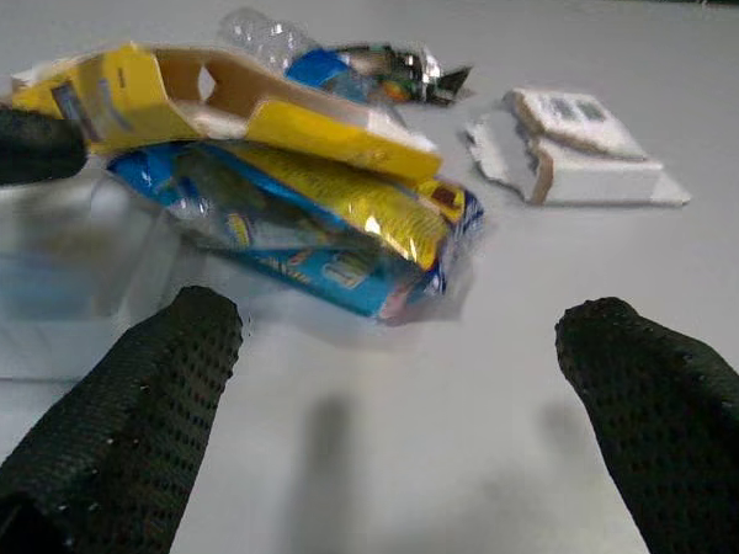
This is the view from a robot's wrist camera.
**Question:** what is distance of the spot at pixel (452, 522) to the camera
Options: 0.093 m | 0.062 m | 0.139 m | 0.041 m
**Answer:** 0.139 m

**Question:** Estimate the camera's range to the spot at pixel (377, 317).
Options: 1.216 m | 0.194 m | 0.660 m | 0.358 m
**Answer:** 0.194 m

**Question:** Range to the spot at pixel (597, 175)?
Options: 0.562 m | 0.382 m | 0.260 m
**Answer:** 0.260 m

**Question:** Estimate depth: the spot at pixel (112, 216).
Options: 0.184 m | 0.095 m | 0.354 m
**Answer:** 0.184 m

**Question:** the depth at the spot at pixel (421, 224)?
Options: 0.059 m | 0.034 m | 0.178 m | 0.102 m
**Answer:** 0.178 m

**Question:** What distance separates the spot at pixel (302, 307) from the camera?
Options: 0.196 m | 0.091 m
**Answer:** 0.196 m

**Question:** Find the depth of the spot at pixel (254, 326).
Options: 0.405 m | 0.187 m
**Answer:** 0.187 m

